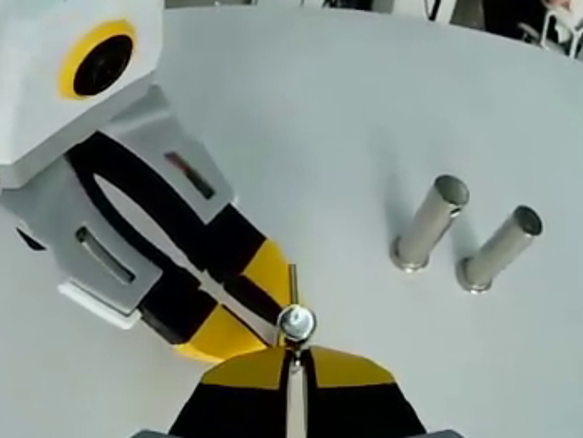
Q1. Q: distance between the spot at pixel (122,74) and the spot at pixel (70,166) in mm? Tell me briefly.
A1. Straight line: 40mm.

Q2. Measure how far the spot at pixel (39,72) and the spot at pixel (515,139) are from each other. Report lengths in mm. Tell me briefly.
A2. They're about 363mm apart.

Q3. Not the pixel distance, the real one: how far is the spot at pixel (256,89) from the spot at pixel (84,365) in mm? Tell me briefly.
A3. Best guess: 248mm.

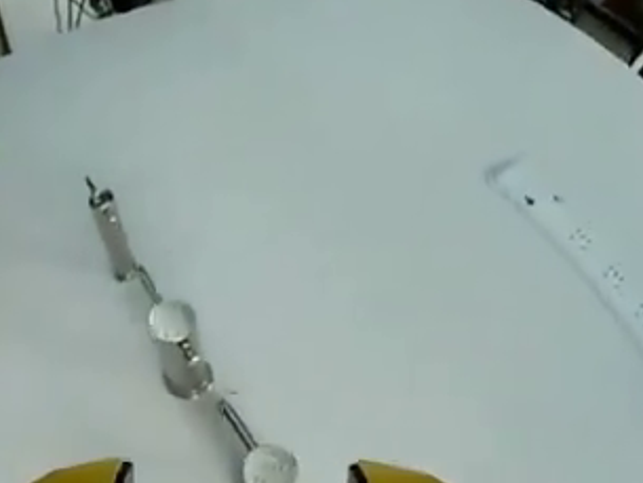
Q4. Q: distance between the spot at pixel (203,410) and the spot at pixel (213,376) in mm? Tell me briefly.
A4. Straight line: 19mm.

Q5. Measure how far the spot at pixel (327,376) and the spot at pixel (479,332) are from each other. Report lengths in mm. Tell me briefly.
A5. They're about 100mm apart.

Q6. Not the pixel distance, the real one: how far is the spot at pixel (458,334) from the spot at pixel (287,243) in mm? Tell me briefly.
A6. Best guess: 119mm.

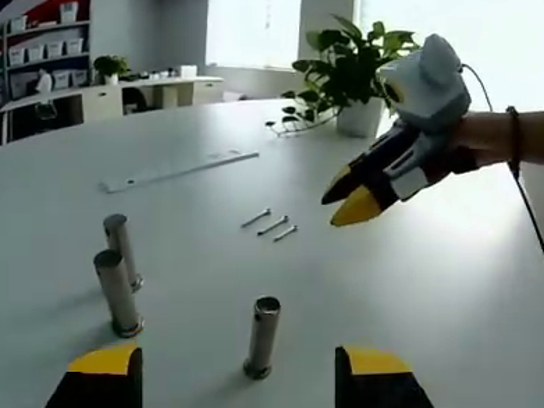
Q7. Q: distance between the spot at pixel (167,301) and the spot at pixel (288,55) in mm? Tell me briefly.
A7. Straight line: 3314mm.

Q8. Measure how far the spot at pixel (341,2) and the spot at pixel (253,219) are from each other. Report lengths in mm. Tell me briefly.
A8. They're about 2795mm apart.

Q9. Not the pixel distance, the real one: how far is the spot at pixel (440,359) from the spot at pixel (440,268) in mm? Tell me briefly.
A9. Best guess: 134mm.

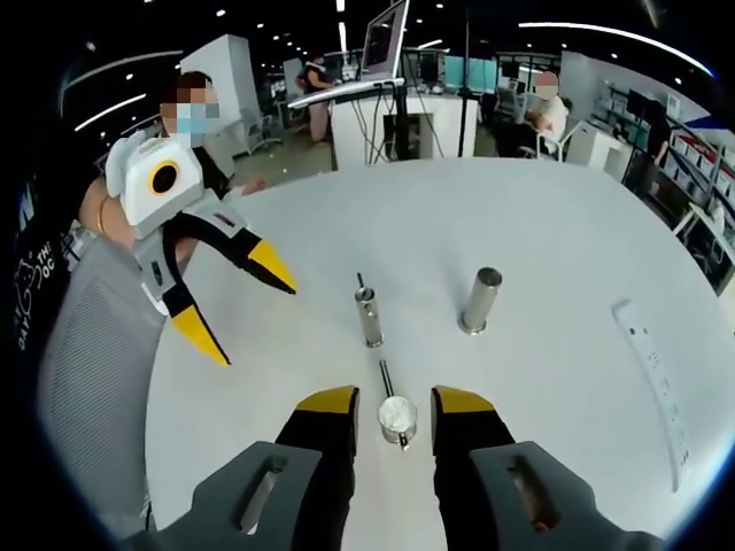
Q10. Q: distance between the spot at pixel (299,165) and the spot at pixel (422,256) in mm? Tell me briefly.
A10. Straight line: 2915mm.

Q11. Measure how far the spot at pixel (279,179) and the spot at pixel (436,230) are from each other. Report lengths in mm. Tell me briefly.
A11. They're about 2658mm apart.

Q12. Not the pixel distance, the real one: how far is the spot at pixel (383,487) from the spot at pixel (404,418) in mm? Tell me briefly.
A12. Best guess: 80mm.

